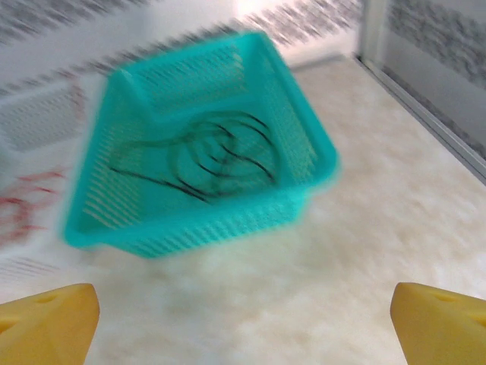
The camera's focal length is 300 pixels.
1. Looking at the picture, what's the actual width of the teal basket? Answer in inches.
That'd be about 10.0 inches.
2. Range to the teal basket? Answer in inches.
Roughly 18.1 inches from the viewpoint.
